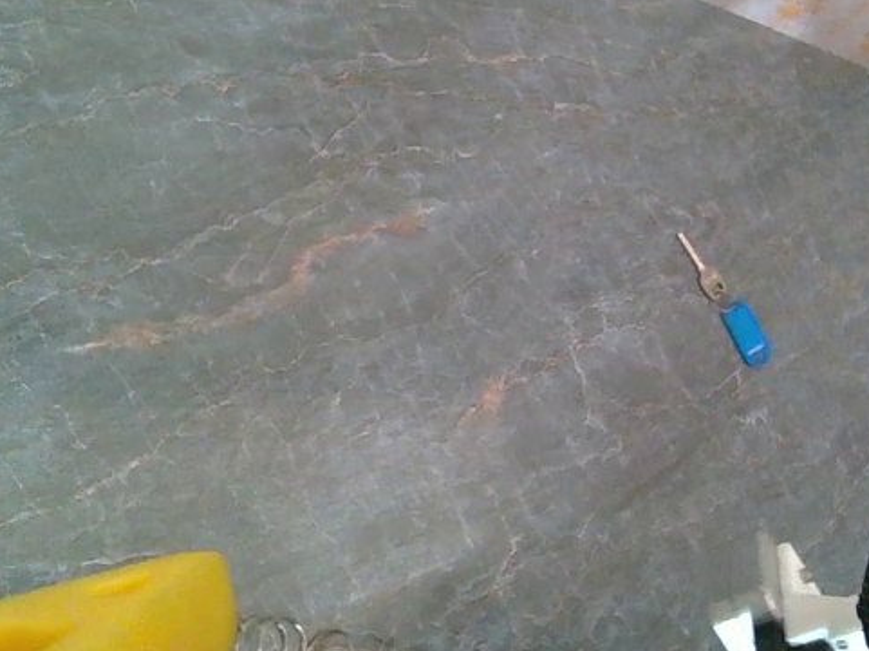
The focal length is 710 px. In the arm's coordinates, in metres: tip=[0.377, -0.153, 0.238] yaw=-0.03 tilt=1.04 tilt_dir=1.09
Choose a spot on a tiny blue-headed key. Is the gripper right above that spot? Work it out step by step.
Tiny blue-headed key: pixel (741, 324)
Spot straight below the gripper: (189, 614)
Error right in the picture ≈ 0.314 m
Error up in the picture ≈ 0.189 m
Picture right, in the arm's axes = (cos(yaw), sin(yaw)) = (cos(-0.03), sin(-0.03)) = (1.000, -0.030)
Picture up, in the arm's axes = (-sin(yaw), cos(yaw)) = (0.030, 1.000)
Move = error right × picture right + error up × picture up = 0.314 × (1.000, -0.030) + 0.189 × (0.030, 1.000) = (0.320, 0.180) m
New position = tip + move = (0.377, -0.153) + (0.320, 0.180) = (0.697, 0.027) m
Distance to move = √(0.320² + 0.180²) = 0.367 m
Lined up (within 0.02 m)? 0.367 ≥ 0.02, so no
